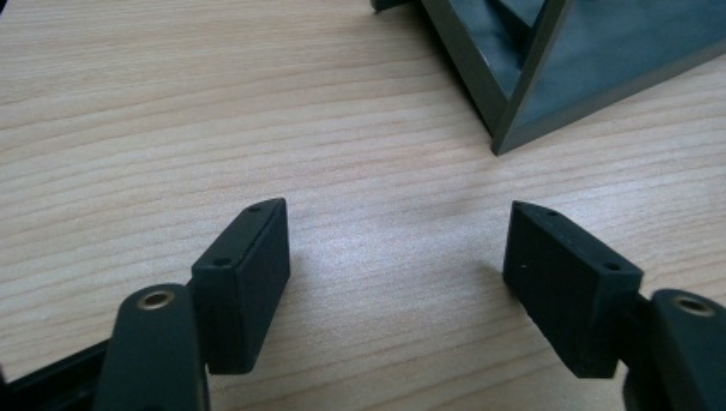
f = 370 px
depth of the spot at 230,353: 3 inches
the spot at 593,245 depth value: 3 inches
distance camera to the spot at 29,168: 5 inches
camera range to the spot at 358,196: 5 inches
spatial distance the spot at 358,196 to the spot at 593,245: 3 inches
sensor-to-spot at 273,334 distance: 4 inches
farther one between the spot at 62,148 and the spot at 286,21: the spot at 286,21
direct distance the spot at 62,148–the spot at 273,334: 4 inches
